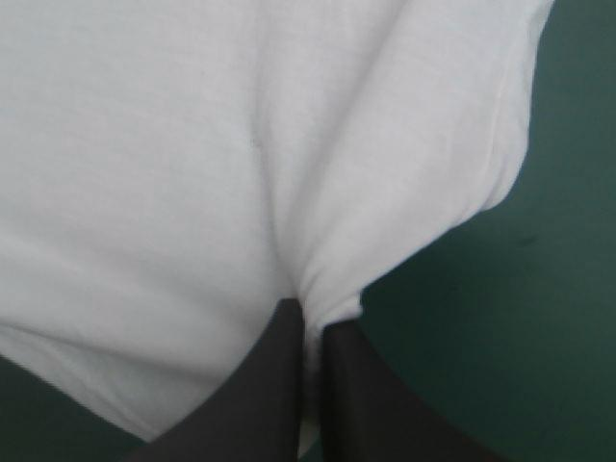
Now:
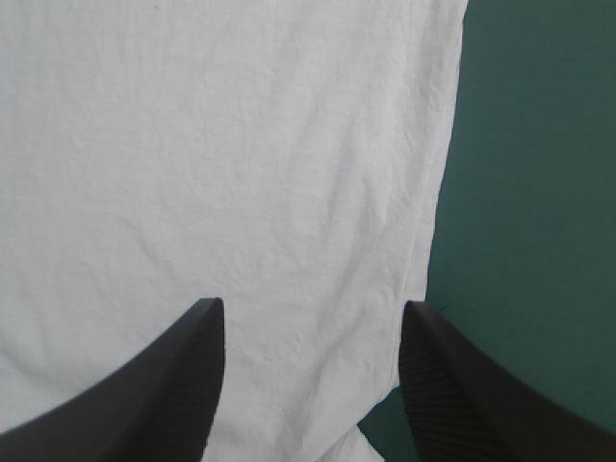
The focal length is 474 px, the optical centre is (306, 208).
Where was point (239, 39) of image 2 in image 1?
out of view
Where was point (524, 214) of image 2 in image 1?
out of view
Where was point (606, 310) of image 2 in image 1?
out of view
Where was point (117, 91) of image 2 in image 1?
out of view
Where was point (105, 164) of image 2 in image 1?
out of view
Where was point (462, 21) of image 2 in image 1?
out of view
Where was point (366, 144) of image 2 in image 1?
out of view
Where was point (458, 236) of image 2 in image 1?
[574, 118]
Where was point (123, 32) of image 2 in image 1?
out of view
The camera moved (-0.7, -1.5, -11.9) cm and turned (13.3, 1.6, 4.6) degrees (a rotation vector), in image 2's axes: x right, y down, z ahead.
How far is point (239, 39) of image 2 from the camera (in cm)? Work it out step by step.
In image 1: out of view, so can't triangulate
Depth by eye ≈ 31.8 cm
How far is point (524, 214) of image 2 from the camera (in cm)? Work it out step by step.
In image 1: out of view, so can't triangulate
Depth by eye ≈ 28.0 cm
